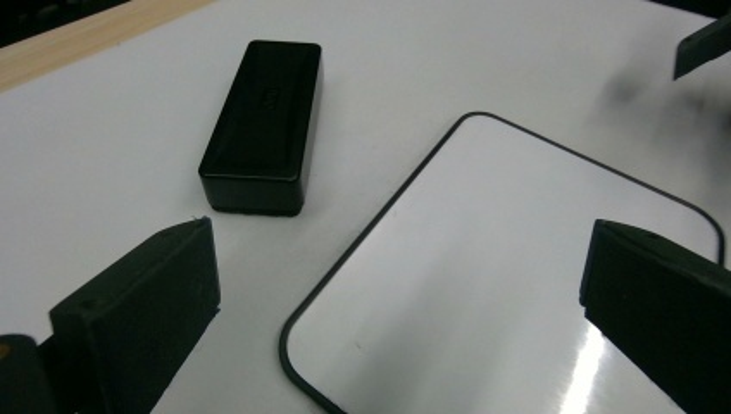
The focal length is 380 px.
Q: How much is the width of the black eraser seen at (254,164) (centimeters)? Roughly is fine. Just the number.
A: 5
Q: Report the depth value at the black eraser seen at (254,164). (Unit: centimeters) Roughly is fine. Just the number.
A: 18
